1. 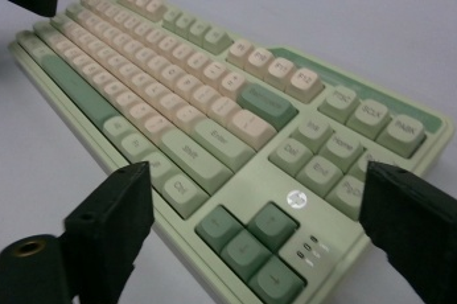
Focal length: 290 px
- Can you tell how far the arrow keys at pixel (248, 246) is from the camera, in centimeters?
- Maybe 13.2 cm.
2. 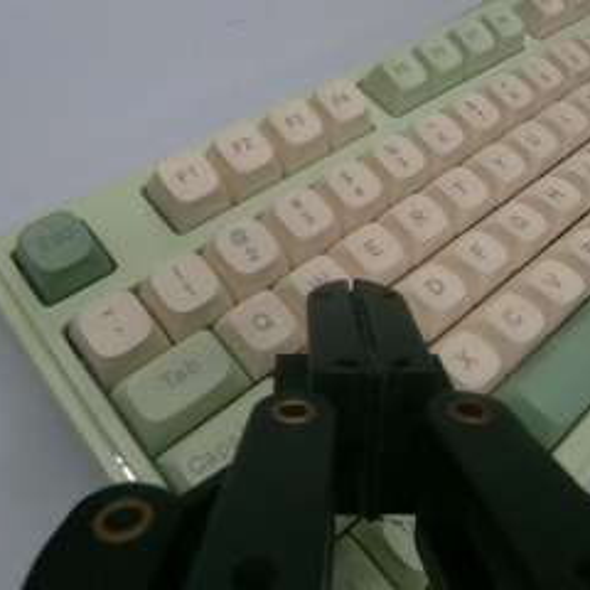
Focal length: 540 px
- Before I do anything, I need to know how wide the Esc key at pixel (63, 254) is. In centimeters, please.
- It's about 2.0 cm across.
